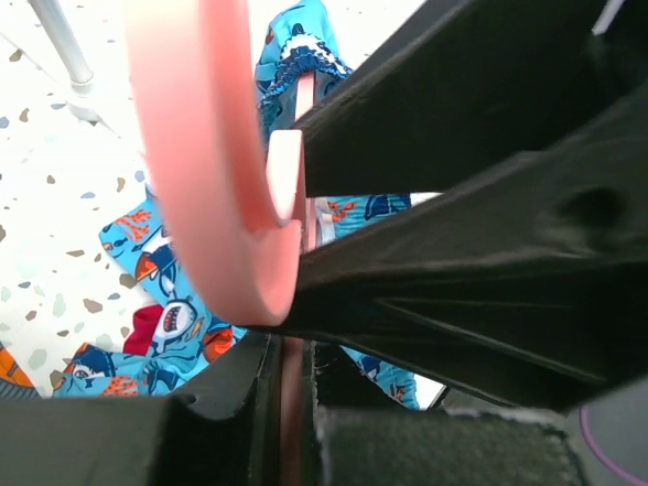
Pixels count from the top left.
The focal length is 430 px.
Does pixel [399, 353] appear deeper in the image than pixel [103, 87]? Reply YES or NO.
NO
Does pixel [473, 262] appear deeper in the image than pixel [71, 254]? Reply YES or NO.
NO
Does pixel [9, 245] appear deeper in the image than pixel [596, 349]? Reply YES or NO.
YES
How far do you reckon pixel [473, 262] is from pixel [399, 353]? Measure in cm. Roughly is fine.
4 centimeters
How much distance separates the camera from pixel [95, 159]? Measure in cm. Roughly is fine.
47 centimeters
What's the straight distance from pixel [103, 87] over to pixel [95, 159]? Measure in cm. Roughly is fine.
8 centimeters
